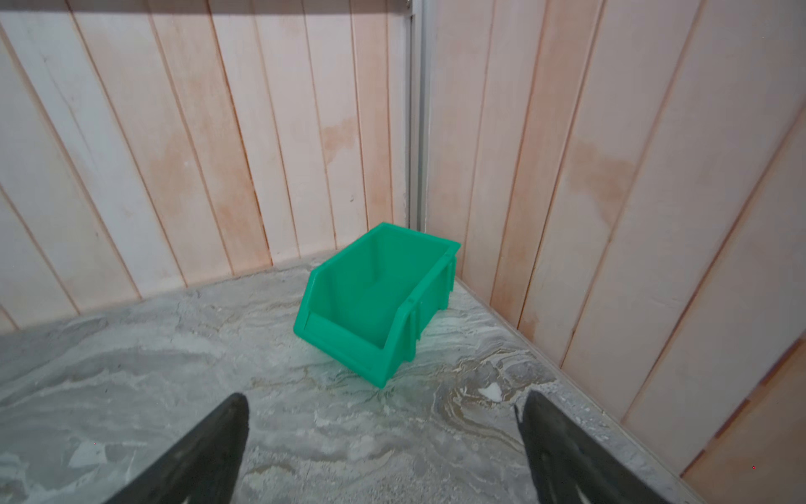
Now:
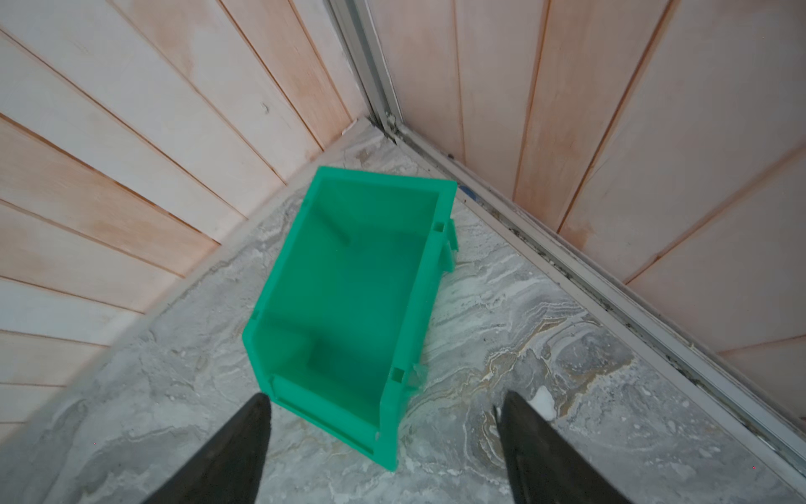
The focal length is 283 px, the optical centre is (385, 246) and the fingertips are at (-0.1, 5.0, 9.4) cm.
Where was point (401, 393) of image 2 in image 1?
[405, 329]
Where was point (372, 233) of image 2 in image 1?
[394, 279]
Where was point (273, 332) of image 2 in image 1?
[324, 287]
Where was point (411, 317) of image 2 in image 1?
[418, 290]
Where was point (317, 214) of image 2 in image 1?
[372, 242]
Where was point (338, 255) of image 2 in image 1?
[369, 280]
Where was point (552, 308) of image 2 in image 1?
[507, 344]
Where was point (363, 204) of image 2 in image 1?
[398, 252]
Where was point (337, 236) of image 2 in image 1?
[374, 270]
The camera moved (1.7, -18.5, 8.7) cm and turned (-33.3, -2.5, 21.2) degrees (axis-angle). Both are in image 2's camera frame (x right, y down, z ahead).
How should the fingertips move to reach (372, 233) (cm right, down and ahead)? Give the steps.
In image 1: (394, 279)
Lens distortion: small
Corrected for the turn = (394, 279) rotated by (33.3, 2.5, -21.2) degrees = (387, 99)
Parallax in y = 99 - 233 = -134 px
Pixels from centre = 99 - 246 = -147 px
Depth = (focal length · move down - pixels from centre · move ahead) / parallax = (283 · (-18.5) - (-147) · 8.7) / (-134) = (-5235.5 - (-1278.9)) / (-134) = -3956.6 / (-134) = 29.5 cm
Right of the camera = (x - centre x) · depth / focal length = (372 - 385) · 29.5 / 283 = -1.4 cm
Down from the camera = (y - centre y) · depth / focal length = (233 - 246) · 29.5 / 283 = -1.4 cm
From the fingertips = (right, down, depth) - fingertips = (-1.4, -1.4, 29.5) - (-0.1, 5.0, 9.4) = (-1.3, -6.4, 20.1) cm
If I closed now, would that point be between the fingertips? no
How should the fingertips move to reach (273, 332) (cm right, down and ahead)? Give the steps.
In image 1: (324, 287)
Lens distortion: small
Corrected for the turn = (324, 287) rotated by (33.3, 2.5, -21.2) degrees = (321, 138)
Parallax in y = 138 - 332 = -194 px
Pixels from centre = 138 - 246 = -108 px
Depth = (focal length · move down - pixels from centre · move ahead) / parallax = (283 · (-18.5) - (-108) · 8.7) / (-194) = (-5235.5 - (-939.6)) / (-194) = -4295.9 / (-194) = 22.1 cm
Right of the camera ≈ -8.8 cm
Down from the camera ≈ 6.3 cm
From the fingertips = (right, down, depth) - fingertips = (-8.8, 6.3, 22.1) - (-0.1, 5.0, 9.4) = (-8.7, 1.3, 12.7) cm
If I closed now, would that point be between the fingertips? no
